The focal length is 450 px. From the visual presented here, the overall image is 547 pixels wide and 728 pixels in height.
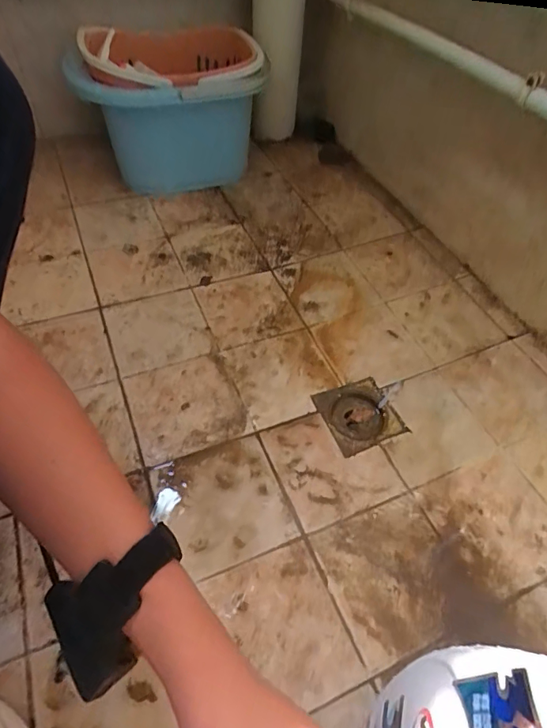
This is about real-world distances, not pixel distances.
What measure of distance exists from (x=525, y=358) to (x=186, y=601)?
0.650 meters

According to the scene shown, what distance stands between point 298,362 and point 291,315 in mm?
93

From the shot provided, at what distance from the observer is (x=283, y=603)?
0.481 meters

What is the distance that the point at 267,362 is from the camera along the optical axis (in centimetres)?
67.9

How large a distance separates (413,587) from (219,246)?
2.036 ft

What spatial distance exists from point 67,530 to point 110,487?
33 mm

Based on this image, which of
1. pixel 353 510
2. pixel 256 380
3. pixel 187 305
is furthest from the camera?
pixel 187 305

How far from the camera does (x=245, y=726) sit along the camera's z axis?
9.08 inches

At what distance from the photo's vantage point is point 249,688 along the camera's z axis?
0.241 m

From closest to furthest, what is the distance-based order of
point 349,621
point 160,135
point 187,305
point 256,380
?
point 349,621
point 256,380
point 187,305
point 160,135

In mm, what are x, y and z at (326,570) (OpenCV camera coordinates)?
(59, 233, 505)

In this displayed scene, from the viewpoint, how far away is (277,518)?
535 millimetres

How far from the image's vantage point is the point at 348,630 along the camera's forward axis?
1.534 feet

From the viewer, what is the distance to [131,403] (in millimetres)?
622

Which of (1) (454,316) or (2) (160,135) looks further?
(2) (160,135)

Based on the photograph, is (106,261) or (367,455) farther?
(106,261)

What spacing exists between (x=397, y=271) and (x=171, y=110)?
493 millimetres

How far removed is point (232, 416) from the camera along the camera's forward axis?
2.024 feet

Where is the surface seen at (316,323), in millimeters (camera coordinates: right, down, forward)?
(70, -66, 730)

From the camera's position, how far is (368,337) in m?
0.723

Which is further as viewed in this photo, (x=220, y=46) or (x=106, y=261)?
(x=220, y=46)

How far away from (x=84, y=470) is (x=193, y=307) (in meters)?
0.479

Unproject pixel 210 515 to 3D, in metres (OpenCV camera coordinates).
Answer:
(-0.074, 0.178, 0.527)
